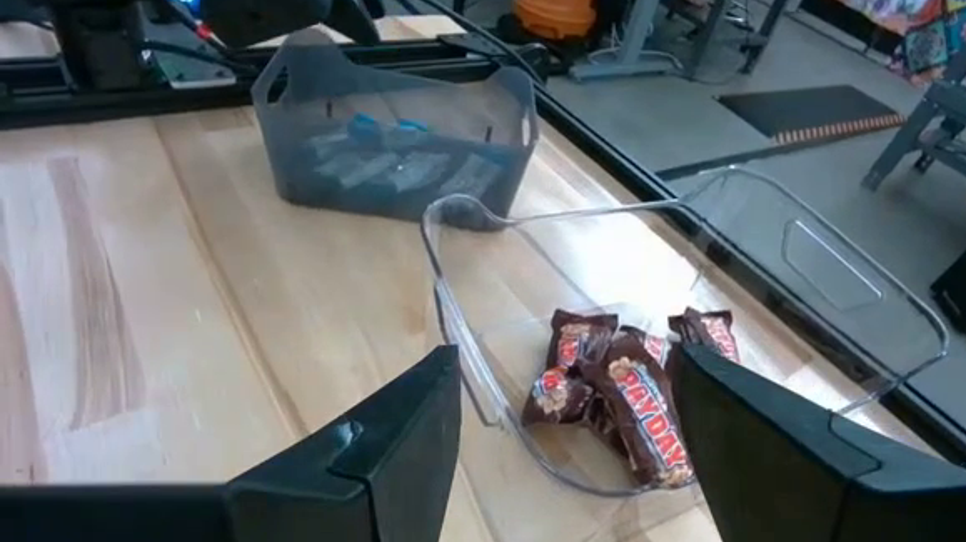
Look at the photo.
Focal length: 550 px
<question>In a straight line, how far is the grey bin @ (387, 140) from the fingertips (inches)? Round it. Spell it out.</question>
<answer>thirteen inches</answer>
